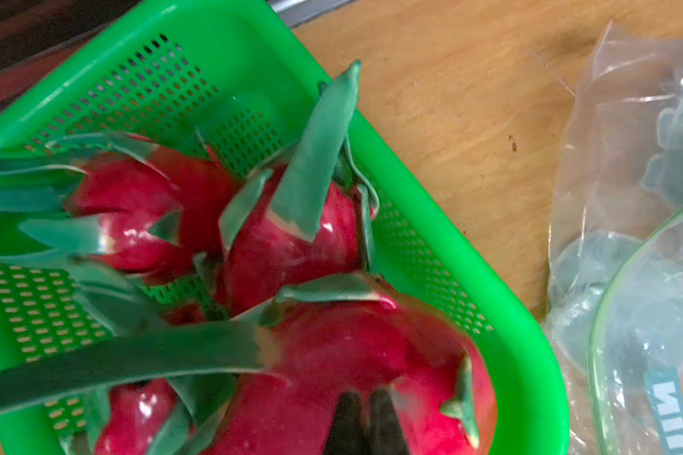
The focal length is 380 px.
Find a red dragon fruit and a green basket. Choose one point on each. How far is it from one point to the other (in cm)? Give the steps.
Red dragon fruit: at (149, 197), depth: about 23.4 cm
Green basket: at (198, 60), depth: about 29.0 cm
Difference in the image plane: about 9.8 cm
Depth difference = 29.0 - 23.4 = 5.6 cm
Distance = sqrt(difference in the image plane^2 + depth difference^2) = sqrt(9.8^2 + 5.6^2) = 11.3 cm
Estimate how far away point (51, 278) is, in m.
0.273
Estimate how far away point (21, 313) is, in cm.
24.9
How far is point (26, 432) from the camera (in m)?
0.214
